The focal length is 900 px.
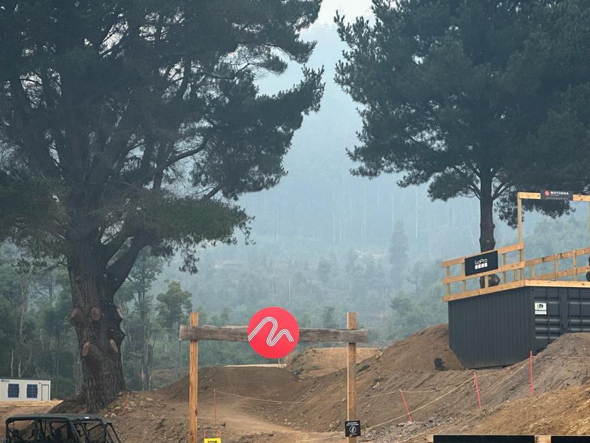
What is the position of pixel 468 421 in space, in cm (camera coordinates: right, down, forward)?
(499, 575, 2583)

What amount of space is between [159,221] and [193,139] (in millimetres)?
7621

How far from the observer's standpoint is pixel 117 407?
42.2 meters

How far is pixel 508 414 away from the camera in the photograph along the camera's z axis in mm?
23680

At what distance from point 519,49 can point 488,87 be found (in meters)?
2.79

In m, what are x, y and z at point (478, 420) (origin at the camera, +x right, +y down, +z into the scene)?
(5.20, 5.63, 25.45)

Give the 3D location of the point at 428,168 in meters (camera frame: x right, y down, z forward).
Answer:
(6.96, -2.76, 46.95)

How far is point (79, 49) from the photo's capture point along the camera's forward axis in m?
41.5

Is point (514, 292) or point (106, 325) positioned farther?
point (106, 325)

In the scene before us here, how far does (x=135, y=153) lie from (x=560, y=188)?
878 inches

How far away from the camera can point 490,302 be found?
33.7 meters

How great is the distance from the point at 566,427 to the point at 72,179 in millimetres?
30460

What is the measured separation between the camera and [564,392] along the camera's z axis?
23.1m

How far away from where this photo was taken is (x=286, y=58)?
52.4 meters

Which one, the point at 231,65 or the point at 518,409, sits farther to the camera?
the point at 231,65

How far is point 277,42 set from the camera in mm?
47215

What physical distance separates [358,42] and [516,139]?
11.2 metres

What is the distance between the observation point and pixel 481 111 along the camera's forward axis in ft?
148

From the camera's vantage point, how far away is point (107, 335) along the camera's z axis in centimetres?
4441

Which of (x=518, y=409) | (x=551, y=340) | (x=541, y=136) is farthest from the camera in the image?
(x=541, y=136)

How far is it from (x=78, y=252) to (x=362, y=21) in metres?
20.2

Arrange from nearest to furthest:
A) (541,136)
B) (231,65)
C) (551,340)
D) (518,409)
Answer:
1. (518,409)
2. (551,340)
3. (541,136)
4. (231,65)

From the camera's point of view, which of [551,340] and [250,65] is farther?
[250,65]
